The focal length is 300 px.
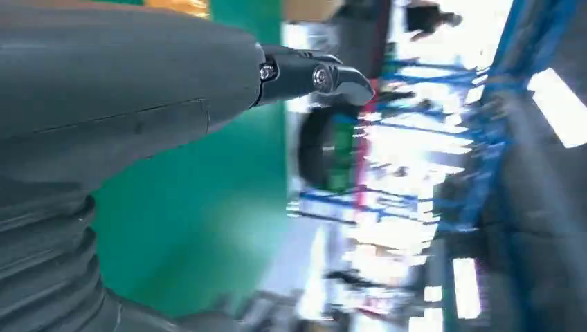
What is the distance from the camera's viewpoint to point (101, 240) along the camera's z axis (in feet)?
1.15
